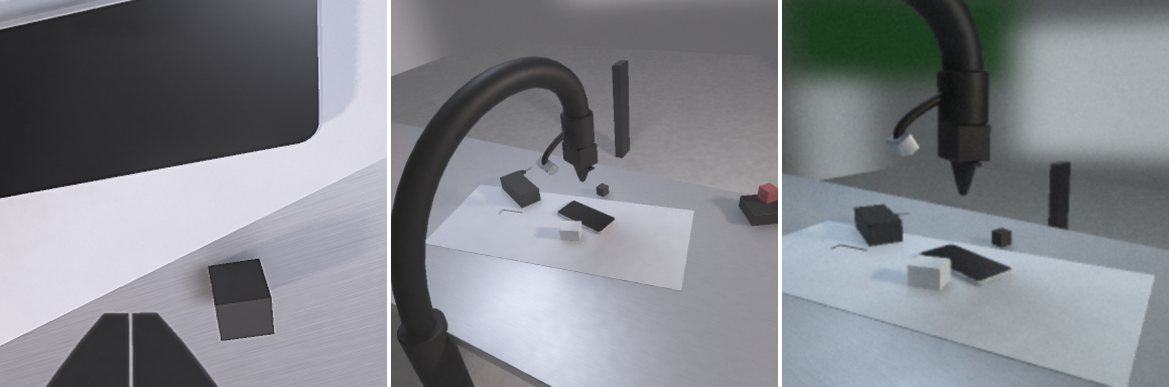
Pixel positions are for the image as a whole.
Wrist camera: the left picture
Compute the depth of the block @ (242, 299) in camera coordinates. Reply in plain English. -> 228 mm, roughly.
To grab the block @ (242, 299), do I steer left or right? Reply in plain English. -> right
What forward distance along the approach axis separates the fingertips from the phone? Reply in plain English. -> Estimated 102 mm.
